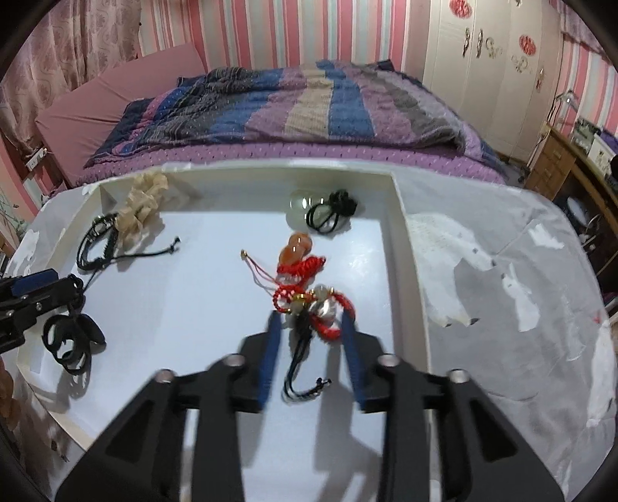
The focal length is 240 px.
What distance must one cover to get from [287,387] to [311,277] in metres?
0.073

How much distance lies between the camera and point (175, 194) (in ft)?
0.648

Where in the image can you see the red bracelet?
[325,313]

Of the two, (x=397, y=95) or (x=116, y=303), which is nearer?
(x=116, y=303)

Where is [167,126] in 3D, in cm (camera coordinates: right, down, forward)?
(-70.6, -63.7, 90.6)

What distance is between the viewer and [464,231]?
18.0 cm

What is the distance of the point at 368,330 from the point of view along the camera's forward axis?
137 millimetres

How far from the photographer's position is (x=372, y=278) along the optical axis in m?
0.159

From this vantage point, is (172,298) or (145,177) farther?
(145,177)

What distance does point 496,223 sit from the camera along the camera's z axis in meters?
0.187

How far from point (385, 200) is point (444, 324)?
0.105 m

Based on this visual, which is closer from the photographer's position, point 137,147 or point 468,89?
point 137,147

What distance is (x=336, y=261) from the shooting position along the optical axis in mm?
167

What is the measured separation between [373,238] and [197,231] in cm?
14.5

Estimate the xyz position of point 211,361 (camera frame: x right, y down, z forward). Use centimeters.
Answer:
(-6.0, 6.5, 12.5)

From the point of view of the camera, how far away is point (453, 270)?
0.157 metres

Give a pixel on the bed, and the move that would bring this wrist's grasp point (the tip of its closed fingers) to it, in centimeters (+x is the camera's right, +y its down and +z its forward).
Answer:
(309, 116), offset (-0.1, -56.4, 67.6)

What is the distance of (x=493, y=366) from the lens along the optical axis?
0.369 ft

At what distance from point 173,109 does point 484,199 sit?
5.025 feet
